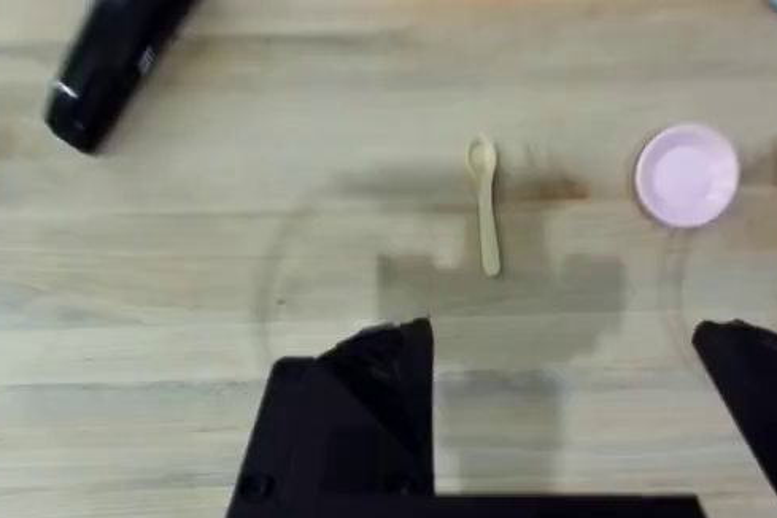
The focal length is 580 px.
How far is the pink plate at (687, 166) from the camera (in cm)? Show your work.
Real size ≈ 7.8 cm
Edges: (687, 124), (687, 226)
Size in pixels = 226 - 124 = 102 px
Depth = focal length · real size / size in pixels = 580 · 7.8 / 102 = 44.4 cm
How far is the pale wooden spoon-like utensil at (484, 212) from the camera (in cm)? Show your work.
Real size ≈ 11.0 cm
Edges: (481, 135), (487, 273)
Size in pixels = √((487 - 481)² + (273 - 135)²) = 138 px
Depth = focal length · real size / size in pixels = 580 · 11.0 / 138 = 46.2 cm
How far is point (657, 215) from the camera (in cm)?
45.3
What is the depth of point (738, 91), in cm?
45.7
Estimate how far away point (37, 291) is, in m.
0.473
